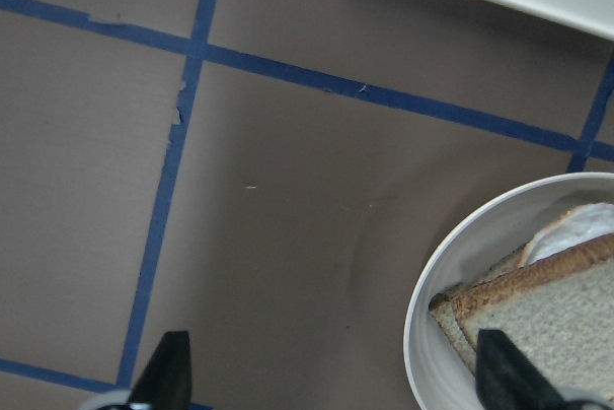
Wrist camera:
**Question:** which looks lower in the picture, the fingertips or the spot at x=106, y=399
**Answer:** The spot at x=106, y=399

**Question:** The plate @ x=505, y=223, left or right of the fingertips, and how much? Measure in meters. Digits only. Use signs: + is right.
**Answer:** 0.116

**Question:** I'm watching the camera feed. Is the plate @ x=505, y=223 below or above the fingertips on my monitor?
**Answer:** Above

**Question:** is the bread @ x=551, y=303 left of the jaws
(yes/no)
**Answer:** No

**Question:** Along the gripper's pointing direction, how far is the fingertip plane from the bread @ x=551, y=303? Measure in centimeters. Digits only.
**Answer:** 9.8

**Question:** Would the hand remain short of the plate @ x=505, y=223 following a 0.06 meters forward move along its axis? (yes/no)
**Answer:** Yes

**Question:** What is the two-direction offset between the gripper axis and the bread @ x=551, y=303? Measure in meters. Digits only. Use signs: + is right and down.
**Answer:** (0.130, 0.025)

